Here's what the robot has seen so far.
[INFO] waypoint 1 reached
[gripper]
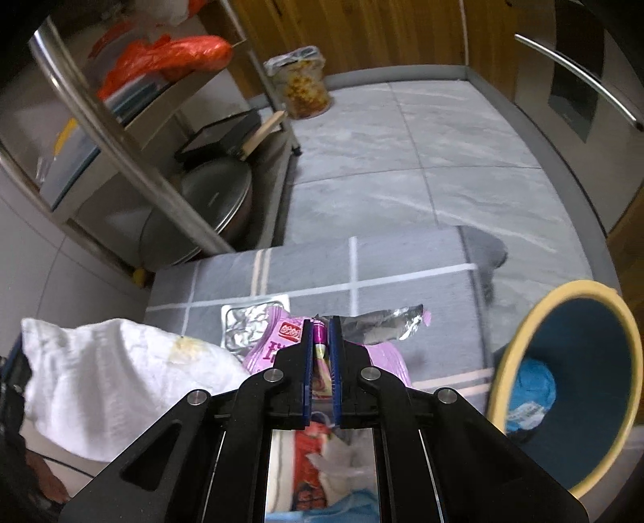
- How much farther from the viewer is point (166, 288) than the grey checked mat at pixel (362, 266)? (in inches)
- Around 3.3 in
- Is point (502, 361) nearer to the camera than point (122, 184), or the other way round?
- Point (502, 361)
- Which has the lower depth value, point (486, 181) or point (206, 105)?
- Point (486, 181)
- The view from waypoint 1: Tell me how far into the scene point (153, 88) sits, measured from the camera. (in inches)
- Around 9.3 in
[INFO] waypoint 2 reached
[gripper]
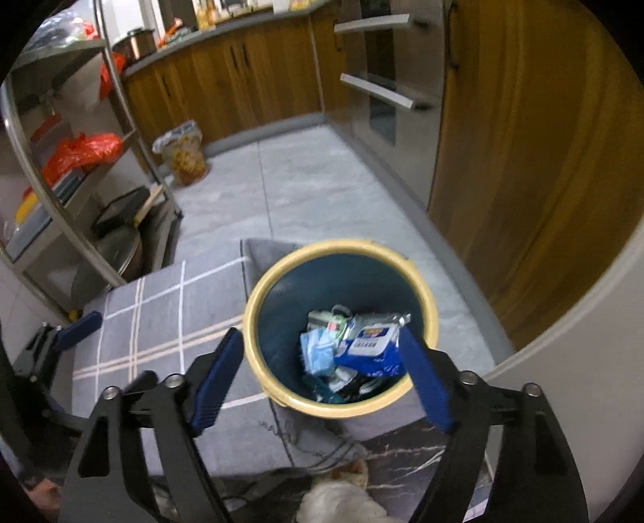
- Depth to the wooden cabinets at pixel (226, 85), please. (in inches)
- Around 39.8 in
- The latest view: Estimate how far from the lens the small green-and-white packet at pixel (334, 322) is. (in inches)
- Around 18.0 in
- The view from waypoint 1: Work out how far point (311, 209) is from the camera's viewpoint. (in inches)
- Around 26.7 in
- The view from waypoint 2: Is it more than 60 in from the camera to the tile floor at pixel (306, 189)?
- No
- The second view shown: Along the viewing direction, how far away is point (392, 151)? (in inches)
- Around 27.9 in
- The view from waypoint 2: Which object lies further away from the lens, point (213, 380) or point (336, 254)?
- Point (336, 254)
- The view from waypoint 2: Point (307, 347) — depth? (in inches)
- Around 17.8 in
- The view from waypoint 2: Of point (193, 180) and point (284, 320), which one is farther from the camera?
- Point (193, 180)
